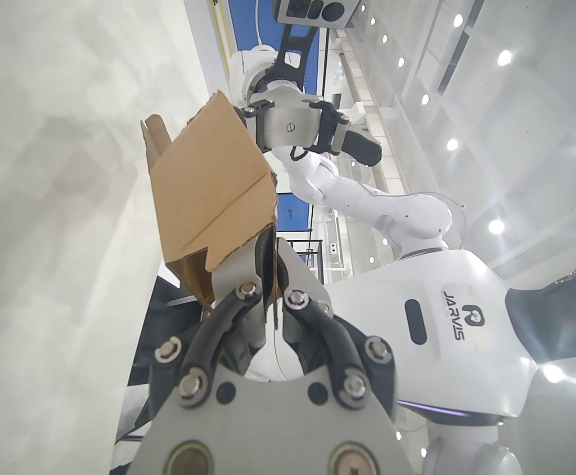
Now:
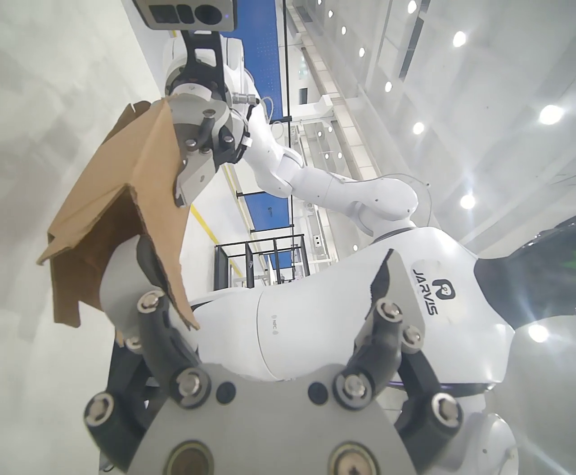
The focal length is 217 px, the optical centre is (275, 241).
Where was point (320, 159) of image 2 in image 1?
[346, 166]
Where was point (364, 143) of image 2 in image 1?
[393, 154]
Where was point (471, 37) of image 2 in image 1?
[517, 57]
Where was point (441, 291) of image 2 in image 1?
[470, 317]
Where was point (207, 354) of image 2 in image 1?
hidden
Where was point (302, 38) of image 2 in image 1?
[342, 44]
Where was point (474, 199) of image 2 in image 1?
[503, 224]
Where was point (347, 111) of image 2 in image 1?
[380, 120]
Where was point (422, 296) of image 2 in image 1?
[450, 320]
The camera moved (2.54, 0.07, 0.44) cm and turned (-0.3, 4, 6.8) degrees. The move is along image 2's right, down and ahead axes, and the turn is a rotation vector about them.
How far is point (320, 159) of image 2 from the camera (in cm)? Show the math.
In image 1: (346, 166)
Lens distortion: small
Corrected for the turn = (346, 166) rotated by (0.3, -4, -6.8) degrees = (321, 159)
Shift in x = 321 - 320 = 1 px, too small to triangulate
Depth ≈ 599.1 cm
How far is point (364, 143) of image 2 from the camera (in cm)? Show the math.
In image 1: (393, 154)
Lens distortion: small
Corrected for the turn = (393, 154) rotated by (0.3, -4, -6.8) degrees = (364, 143)
Shift in x = 364 - 364 = 0 px, too small to triangulate
Depth ≈ 537.7 cm
